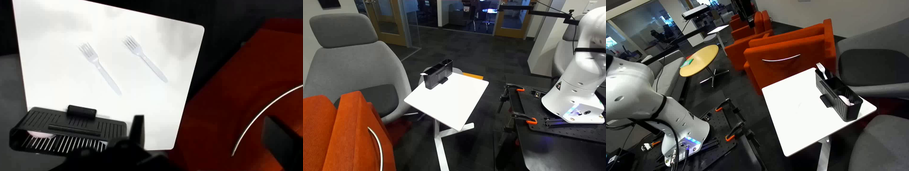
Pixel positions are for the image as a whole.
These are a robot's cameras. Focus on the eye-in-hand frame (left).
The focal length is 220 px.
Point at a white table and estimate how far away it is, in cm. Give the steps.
Pixel: (58, 50)
Opposite edges: (19, 54), (188, 90)
Apparent span = sqrt((188 - 19)**2 + (90 - 54)**2) = 173 px
True span ~ 44.4 cm
Depth = focal length * true span / apparent span = 220 * 44.4 / 173 = 56.5 cm
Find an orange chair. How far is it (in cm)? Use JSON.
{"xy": [268, 64], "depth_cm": 91.6}
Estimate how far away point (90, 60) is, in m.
0.565
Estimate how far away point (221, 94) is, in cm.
107.6
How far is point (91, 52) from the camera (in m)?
0.558
